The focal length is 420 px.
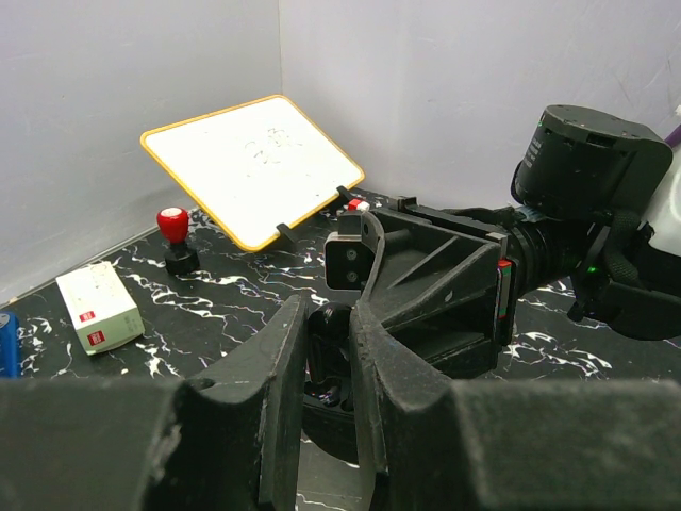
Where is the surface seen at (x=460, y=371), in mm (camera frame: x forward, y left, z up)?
(205, -63, -56)

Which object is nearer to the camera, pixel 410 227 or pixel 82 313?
pixel 410 227

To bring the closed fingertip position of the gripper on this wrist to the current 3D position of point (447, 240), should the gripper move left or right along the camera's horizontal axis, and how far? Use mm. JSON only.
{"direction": "right", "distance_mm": 62}

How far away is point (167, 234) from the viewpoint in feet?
1.600

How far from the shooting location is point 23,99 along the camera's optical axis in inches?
17.81

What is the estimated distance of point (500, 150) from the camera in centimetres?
61.8

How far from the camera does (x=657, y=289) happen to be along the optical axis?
24.2 cm

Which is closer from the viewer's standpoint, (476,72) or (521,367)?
(521,367)

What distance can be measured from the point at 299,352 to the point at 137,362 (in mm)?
334

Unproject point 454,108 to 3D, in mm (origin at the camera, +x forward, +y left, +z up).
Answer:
(625, -184, 226)

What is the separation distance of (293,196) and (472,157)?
0.287 m

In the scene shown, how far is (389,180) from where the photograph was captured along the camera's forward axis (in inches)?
29.23

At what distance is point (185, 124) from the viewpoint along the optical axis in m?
0.564

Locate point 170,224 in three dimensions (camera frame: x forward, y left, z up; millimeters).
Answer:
(478, 186, 39)

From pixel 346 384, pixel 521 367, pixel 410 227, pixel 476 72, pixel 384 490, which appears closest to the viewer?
pixel 384 490

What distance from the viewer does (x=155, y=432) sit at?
33 mm

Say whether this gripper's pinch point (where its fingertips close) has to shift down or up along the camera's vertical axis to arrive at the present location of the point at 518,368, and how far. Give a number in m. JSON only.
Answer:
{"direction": "down", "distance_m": 0.084}

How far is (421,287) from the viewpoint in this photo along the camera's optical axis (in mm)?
194

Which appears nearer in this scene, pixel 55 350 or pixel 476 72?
pixel 55 350

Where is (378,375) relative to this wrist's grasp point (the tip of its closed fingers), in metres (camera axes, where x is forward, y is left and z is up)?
(-0.067, -0.011, -0.004)

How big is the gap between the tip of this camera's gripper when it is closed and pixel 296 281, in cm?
35.2

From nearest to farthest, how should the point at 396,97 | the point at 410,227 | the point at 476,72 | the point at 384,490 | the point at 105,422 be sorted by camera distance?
the point at 105,422, the point at 384,490, the point at 410,227, the point at 476,72, the point at 396,97

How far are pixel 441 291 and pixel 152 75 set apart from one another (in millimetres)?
556

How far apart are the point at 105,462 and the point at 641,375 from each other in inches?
18.54

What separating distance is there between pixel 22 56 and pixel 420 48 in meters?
0.501

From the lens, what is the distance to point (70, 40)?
474mm

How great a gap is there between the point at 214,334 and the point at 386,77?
48.1 centimetres
